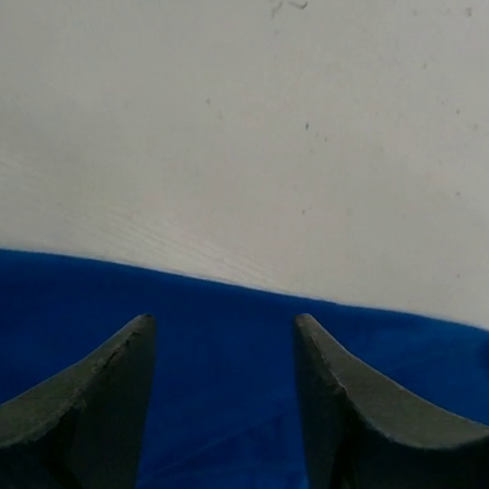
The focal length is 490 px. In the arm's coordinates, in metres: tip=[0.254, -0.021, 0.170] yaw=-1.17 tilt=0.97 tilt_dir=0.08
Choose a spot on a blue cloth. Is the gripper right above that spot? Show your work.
Blue cloth: at (223, 447)
Where the gripper would land: (120, 291)
Error right in the image ≈ 0.067 m
Error up in the image ≈ -0.101 m
Image right, in the arm's axes = (cos(yaw), sin(yaw)) = (cos(-1.17), sin(-1.17)) = (0.390, -0.921)
Image up, in the arm's axes = (-sin(yaw), cos(yaw)) = (0.921, 0.390)
Move = error right · image right + error up · image up = 0.067 · (0.390, -0.921) + (-0.101) · (0.921, 0.390) = (-0.067, -0.101) m
Goal = tip + move = (0.254, -0.021) + (-0.067, -0.101) = (0.187, -0.122) m
Length of the move = √((-0.067)² + (-0.101)²) = 0.121 m
Lined up (within 0.02 m)? 0.121 ≥ 0.02, so no
